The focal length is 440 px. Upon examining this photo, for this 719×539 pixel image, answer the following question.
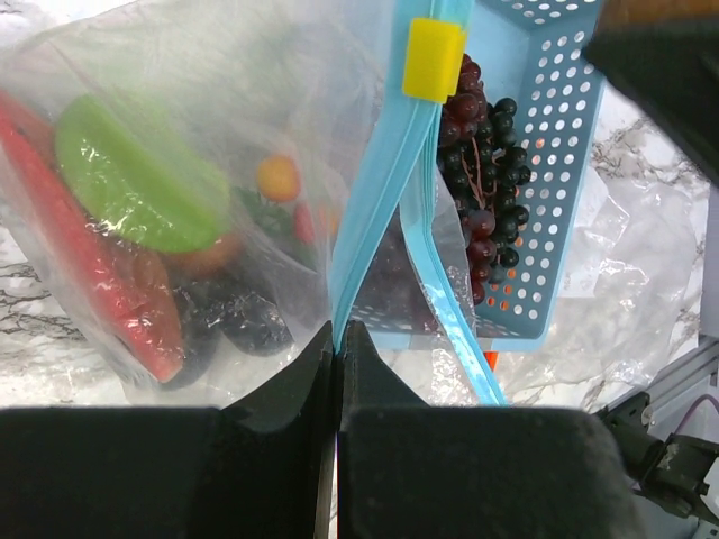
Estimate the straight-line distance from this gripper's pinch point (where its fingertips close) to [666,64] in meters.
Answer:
0.150

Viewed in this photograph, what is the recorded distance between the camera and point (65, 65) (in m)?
0.247

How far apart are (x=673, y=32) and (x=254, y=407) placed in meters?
0.179

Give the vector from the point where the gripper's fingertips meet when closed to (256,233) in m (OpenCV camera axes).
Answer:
(-0.063, -0.046, 0.139)

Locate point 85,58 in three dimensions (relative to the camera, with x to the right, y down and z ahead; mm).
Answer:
(-161, -125, 252)

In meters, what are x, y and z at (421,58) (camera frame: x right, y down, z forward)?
(0.015, -0.054, 0.109)

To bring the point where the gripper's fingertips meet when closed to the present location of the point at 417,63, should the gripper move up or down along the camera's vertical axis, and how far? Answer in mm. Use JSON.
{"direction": "up", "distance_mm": 72}

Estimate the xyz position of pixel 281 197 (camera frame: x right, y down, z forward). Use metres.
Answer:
(-0.053, -0.051, 0.286)

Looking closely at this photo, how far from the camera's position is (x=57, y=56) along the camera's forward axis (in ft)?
0.798

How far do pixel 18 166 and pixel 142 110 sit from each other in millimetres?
75

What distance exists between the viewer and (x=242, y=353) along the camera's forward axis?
1.015 feet

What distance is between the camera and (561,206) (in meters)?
0.368

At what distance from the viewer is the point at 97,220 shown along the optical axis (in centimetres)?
24.9

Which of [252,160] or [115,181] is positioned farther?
[252,160]

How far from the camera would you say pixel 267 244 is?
0.947 feet

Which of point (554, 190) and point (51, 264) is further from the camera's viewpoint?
point (554, 190)

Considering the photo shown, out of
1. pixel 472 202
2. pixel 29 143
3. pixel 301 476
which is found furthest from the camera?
pixel 472 202

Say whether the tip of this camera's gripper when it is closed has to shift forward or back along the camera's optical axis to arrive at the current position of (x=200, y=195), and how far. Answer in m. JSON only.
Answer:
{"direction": "forward", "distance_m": 0.126}

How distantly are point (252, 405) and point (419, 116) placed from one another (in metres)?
0.082

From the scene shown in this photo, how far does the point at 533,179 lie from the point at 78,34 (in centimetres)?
34.9

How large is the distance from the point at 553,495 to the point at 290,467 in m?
0.029

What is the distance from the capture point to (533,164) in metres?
0.394

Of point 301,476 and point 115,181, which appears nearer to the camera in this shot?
point 301,476

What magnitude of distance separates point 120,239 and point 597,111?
0.362 metres

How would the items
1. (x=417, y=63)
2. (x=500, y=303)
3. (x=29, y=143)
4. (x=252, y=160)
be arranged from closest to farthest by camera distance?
(x=417, y=63) → (x=29, y=143) → (x=252, y=160) → (x=500, y=303)

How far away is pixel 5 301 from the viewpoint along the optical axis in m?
0.250

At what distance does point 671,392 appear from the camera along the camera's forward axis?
0.691 meters
